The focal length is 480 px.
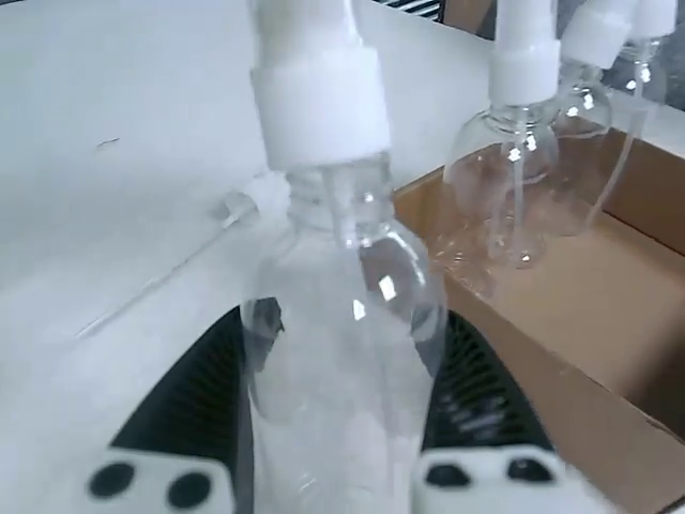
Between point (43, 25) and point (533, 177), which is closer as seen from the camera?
point (533, 177)

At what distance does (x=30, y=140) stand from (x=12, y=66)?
0.121 m

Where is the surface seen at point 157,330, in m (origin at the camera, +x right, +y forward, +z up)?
(-0.090, 0.224, -0.034)

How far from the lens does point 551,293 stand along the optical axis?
0.826 ft

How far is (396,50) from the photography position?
448 mm

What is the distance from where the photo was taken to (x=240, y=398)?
0.100m

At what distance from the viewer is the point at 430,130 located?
356mm

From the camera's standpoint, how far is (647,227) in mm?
277

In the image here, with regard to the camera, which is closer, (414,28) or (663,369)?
(663,369)

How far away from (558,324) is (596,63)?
120 millimetres

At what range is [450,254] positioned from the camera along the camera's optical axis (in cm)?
26.1

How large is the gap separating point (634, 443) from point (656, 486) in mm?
16

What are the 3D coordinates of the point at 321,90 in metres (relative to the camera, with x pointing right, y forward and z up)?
(-0.005, 0.080, 0.028)

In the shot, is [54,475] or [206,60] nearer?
[54,475]

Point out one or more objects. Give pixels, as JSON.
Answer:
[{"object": "clear bottle", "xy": [343, 290]}]

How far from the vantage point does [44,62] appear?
0.396 meters

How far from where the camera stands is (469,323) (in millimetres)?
120

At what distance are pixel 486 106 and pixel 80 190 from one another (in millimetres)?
297
